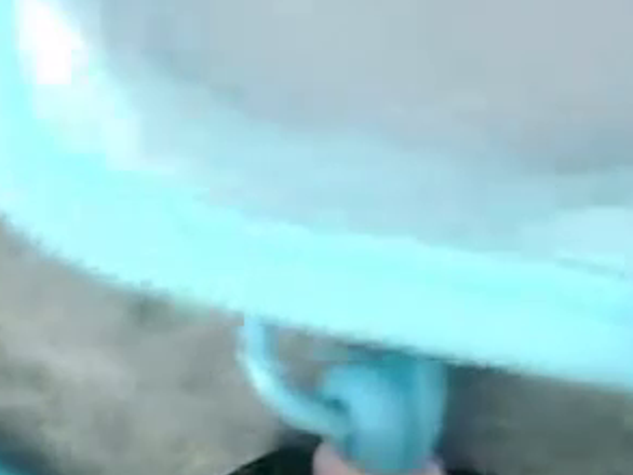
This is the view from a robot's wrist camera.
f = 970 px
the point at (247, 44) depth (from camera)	10.3cm.
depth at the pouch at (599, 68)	10.1cm.
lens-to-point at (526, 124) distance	10.3cm.
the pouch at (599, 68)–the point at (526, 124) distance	0.9cm.
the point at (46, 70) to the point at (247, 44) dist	2.1cm.
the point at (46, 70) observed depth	10.6cm.
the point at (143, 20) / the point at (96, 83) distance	0.9cm.
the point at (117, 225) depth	11.0cm.
